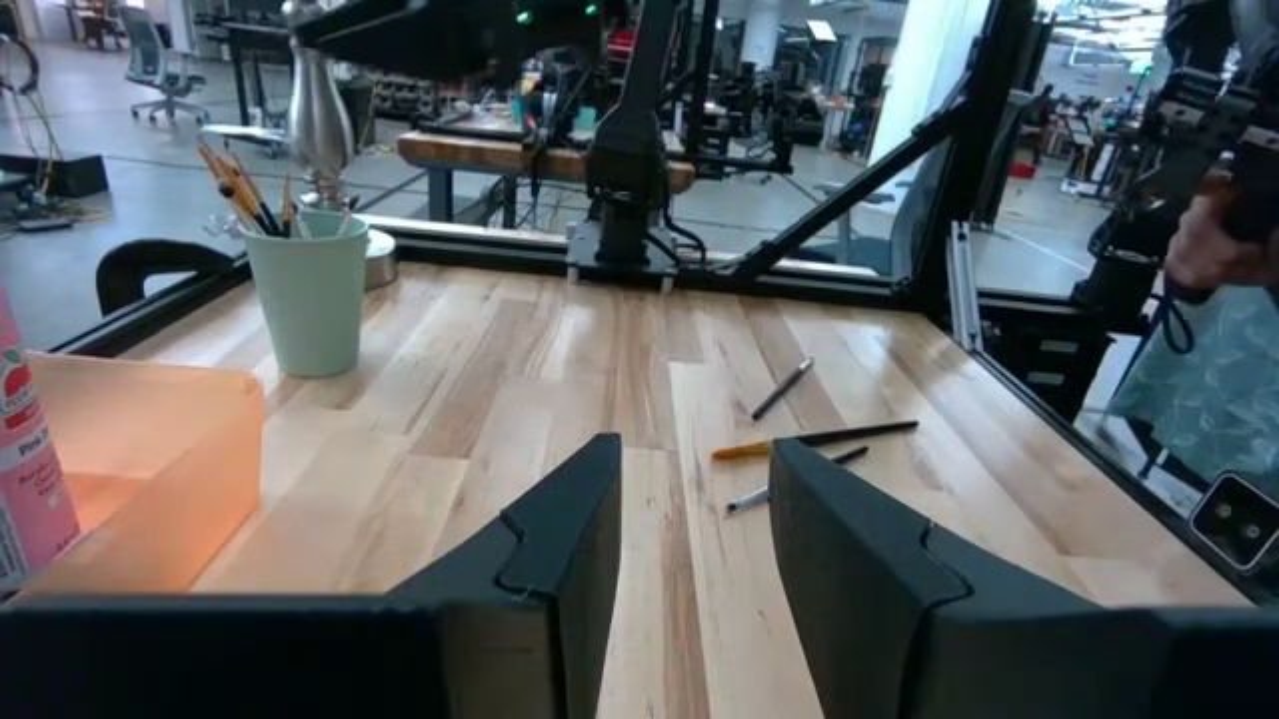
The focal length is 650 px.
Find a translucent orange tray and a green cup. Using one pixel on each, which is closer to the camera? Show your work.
Translucent orange tray: pixel (152, 422), depth ≈ 34.3 cm
Green cup: pixel (308, 270), depth ≈ 43.5 cm
Compare the depths: 34.3 < 43.5
Closer to the camera: translucent orange tray
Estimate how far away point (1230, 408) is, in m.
2.214
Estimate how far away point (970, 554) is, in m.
0.067
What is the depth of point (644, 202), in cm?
72.2
